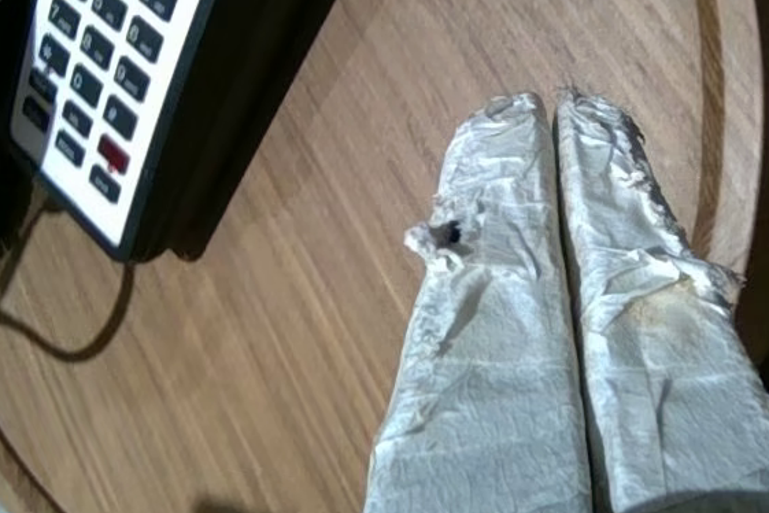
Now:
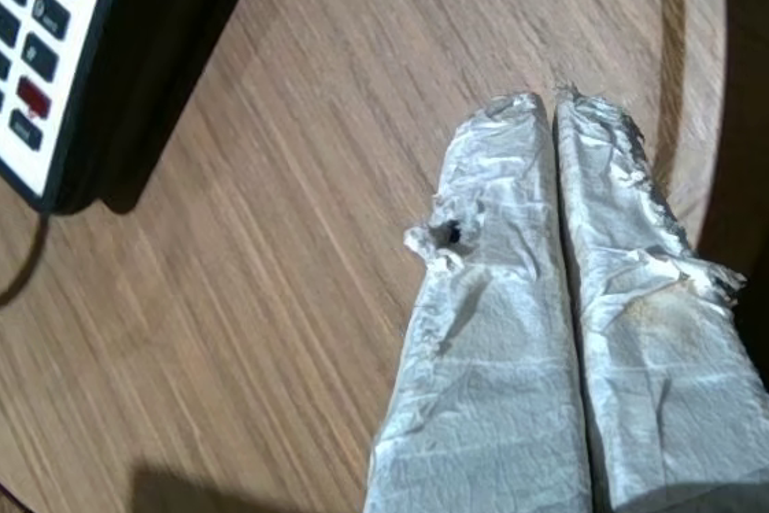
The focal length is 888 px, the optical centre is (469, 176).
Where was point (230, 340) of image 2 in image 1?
[291, 382]
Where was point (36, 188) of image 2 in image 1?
[113, 238]
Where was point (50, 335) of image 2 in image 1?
[118, 376]
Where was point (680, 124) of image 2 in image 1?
[721, 185]
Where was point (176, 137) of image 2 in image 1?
[242, 190]
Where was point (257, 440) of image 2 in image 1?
[315, 478]
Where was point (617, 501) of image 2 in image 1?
on the gripper
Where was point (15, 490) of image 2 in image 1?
out of view
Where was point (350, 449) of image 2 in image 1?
hidden
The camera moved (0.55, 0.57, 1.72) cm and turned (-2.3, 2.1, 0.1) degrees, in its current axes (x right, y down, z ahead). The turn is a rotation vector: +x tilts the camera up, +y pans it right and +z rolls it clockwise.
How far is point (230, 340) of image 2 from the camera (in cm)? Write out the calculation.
Same point in image 1: (291, 382)
Lens distortion: small
Without the rotation = (291, 382) rotated by (2.3, -2.1, -0.1) degrees = (259, 347)
Parallax in x = 259 − 230 = 29 px
Pixels from centre = 259 − 469 = -210 px
Depth = (focal length × move right − pixels from centre × move ahead) ÷ parallax = (888 × 0.55 − (-210) × 1.72) ÷ 29 = (488.4 − (-361.2)) ÷ 29 = 849.6 ÷ 29 = 29.3 cm
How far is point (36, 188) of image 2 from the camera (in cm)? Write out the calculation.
Same point in image 1: (113, 238)
Lens distortion: small
Without the rotation = (113, 238) rotated by (2.3, -2.1, -0.1) degrees = (75, 204)
Parallax in x = 75 − 36 = 39 px
Pixels from centre = 75 − 469 = -394 px
Depth = (focal length × move right − pixels from centre × move ahead) ÷ parallax = (888 × 0.55 − (-394) × 1.72) ÷ 39 = (488.4 − (-677.68)) ÷ 39 = 1166.08 ÷ 39 = 29.9 cm
